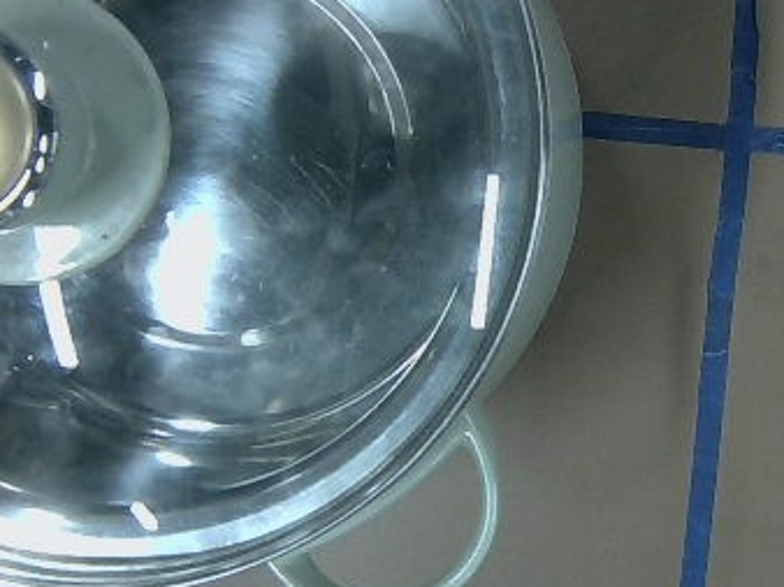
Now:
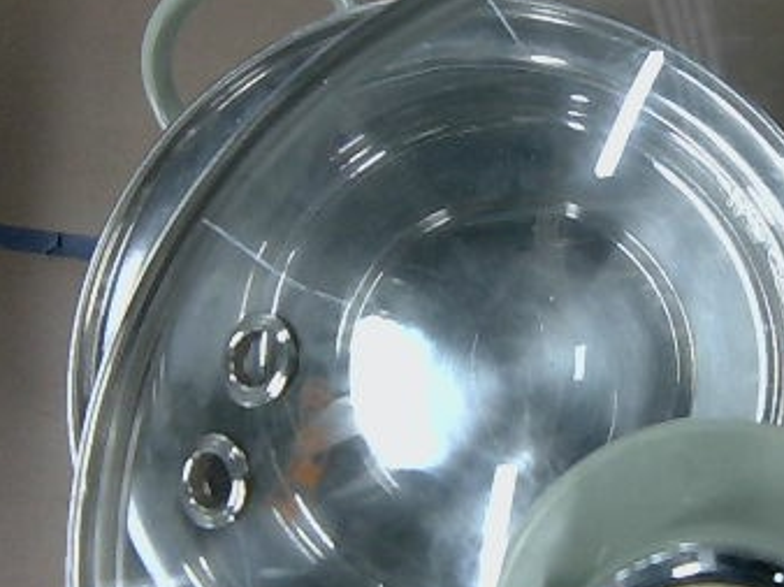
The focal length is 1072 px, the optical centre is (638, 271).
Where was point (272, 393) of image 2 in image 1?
out of view
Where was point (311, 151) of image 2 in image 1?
out of view
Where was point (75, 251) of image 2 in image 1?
out of view
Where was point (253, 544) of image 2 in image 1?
out of view
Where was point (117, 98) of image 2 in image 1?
out of view
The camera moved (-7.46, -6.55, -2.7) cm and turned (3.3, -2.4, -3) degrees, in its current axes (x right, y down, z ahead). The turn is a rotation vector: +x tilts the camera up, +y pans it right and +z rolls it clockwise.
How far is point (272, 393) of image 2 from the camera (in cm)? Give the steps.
Same point in image 1: out of view, so can't triangulate
Depth by eye: about 23.6 cm
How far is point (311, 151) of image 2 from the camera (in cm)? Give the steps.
Same point in image 1: out of view, so can't triangulate
Depth by eye: about 22.1 cm
